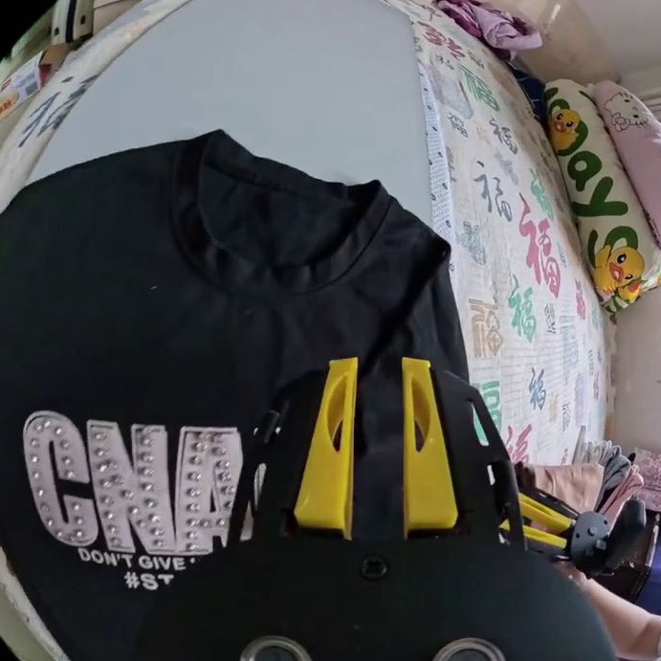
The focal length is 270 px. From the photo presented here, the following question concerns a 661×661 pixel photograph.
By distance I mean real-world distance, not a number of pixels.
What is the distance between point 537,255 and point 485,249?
25.9 centimetres

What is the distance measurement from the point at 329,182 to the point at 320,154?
4.7 cm

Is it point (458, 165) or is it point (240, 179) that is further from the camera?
point (458, 165)

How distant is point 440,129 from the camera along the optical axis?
0.460 metres

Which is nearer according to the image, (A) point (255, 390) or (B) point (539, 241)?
(A) point (255, 390)

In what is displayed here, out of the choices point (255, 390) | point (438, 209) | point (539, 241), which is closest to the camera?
point (255, 390)

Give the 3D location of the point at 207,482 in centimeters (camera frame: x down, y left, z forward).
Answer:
(13.9, 12.4, 22.0)

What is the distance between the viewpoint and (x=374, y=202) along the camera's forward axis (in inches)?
12.38

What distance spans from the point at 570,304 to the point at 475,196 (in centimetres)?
54.9

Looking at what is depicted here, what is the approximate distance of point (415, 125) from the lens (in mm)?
408

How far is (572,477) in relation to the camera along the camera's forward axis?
0.410 m

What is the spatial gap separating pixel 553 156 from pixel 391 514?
158.0 cm

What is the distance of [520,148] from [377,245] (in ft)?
2.782

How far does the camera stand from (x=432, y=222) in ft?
1.278

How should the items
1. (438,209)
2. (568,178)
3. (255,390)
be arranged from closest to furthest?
(255,390)
(438,209)
(568,178)

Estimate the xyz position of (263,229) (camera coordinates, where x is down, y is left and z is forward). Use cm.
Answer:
(-10.5, 7.2, 27.1)

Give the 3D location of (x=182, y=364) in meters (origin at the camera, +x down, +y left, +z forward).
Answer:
(0.028, 0.137, 0.229)

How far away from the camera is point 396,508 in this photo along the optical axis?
29.7cm

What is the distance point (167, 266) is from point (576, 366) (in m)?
1.049

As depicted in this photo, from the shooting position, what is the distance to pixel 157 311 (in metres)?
0.225

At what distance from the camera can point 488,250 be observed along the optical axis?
460mm

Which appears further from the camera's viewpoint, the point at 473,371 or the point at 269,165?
the point at 473,371

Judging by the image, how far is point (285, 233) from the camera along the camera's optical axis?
0.280 metres
